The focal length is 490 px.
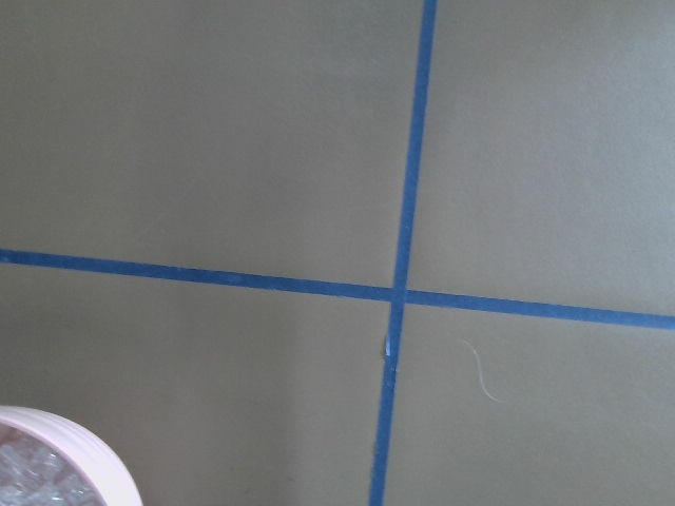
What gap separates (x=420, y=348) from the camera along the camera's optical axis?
35.0 cm

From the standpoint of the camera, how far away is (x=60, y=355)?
0.344 metres

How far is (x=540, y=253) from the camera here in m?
0.354

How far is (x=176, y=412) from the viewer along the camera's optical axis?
1.132 feet

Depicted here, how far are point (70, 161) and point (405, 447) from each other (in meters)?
0.315

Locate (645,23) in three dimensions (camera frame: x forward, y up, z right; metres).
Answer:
(0.361, 0.170, 0.229)

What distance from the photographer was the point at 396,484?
347 mm

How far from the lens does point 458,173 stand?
354mm

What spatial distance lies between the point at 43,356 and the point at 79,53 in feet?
0.718

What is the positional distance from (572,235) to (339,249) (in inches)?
6.69

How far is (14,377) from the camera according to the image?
343 mm

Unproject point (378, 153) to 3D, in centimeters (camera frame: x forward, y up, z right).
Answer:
(35.4, 7.1, 2.8)

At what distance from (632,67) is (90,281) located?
0.424 m

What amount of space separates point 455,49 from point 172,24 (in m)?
0.206

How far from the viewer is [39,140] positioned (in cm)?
34.8

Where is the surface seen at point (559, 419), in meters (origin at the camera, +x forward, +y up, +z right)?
(0.351, -0.121, 0.159)

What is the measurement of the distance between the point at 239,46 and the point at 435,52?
5.60 inches

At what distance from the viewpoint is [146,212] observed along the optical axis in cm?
34.9
